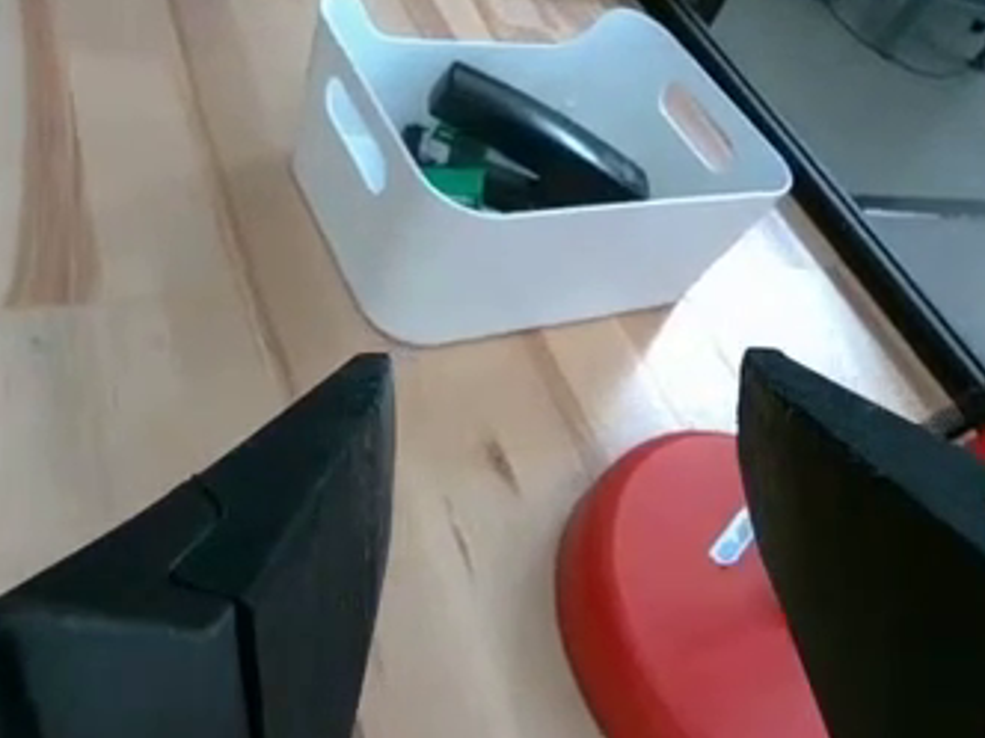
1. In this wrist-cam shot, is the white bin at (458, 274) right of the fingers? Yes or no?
No
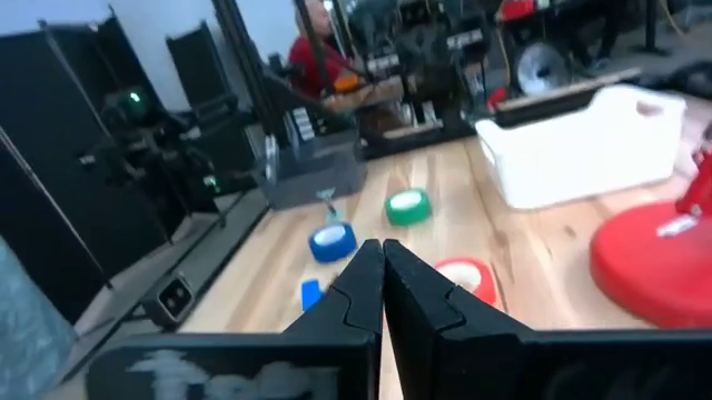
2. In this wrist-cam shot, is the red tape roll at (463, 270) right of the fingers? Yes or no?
Yes
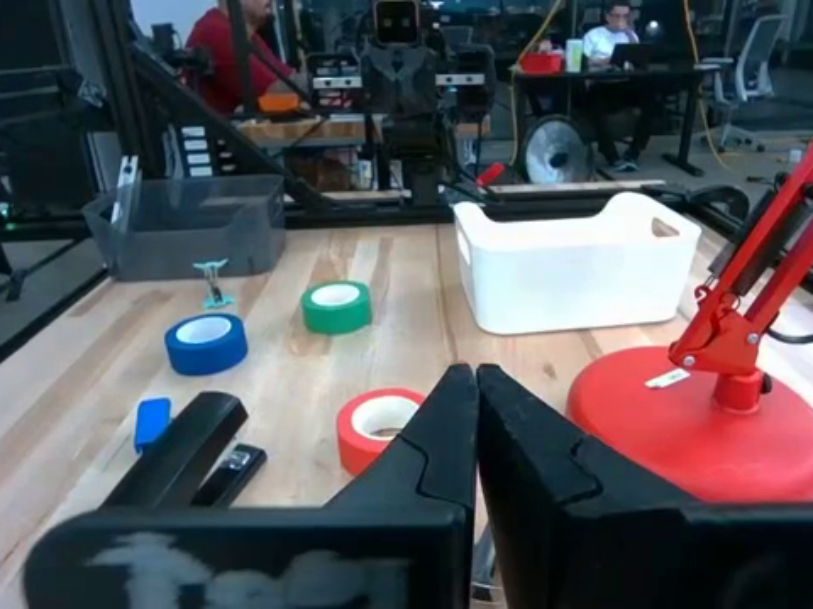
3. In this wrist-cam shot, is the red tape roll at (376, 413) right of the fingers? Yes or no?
No
